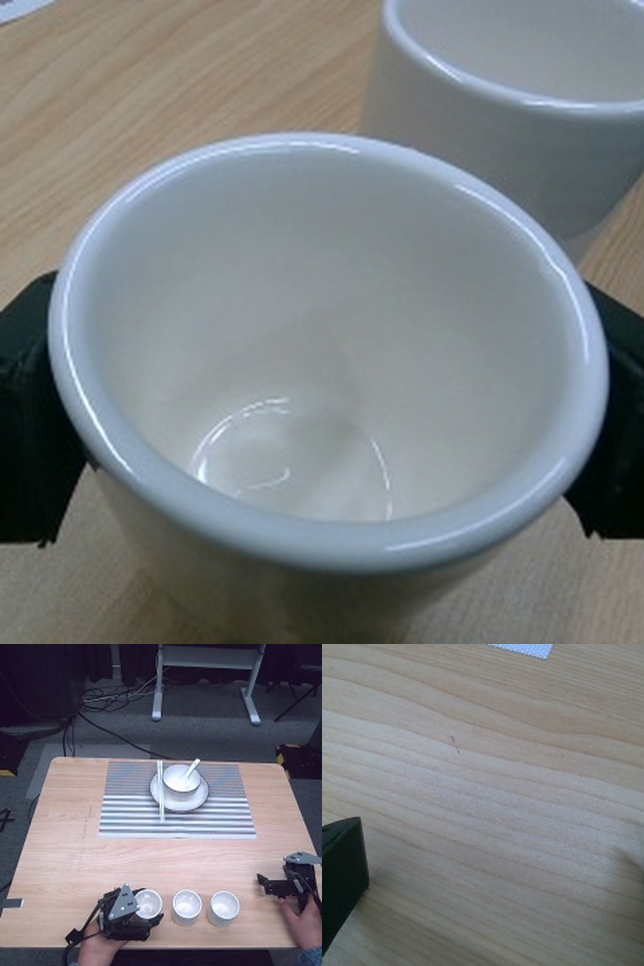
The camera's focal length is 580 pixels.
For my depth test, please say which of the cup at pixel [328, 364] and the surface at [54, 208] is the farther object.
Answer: The surface at [54, 208]
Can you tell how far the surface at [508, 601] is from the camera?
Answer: 118 mm
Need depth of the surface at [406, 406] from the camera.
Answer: 112 mm
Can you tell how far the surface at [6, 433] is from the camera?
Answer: 70 mm
